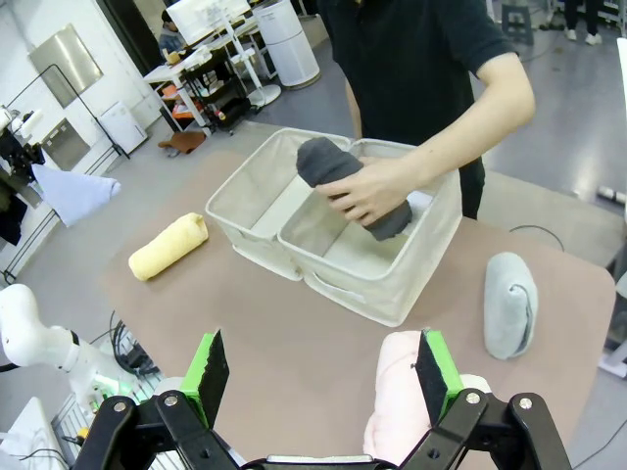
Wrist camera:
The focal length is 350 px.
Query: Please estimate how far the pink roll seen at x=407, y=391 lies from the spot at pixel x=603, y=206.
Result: Approx. 180 centimeters.
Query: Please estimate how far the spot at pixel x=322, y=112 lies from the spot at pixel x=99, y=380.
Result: Approx. 251 centimeters.
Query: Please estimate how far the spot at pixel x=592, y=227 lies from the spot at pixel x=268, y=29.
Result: Approx. 289 centimeters.
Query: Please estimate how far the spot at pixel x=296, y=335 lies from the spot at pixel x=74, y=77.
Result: Approx. 414 centimeters.
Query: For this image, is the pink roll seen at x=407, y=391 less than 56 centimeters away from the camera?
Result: Yes.
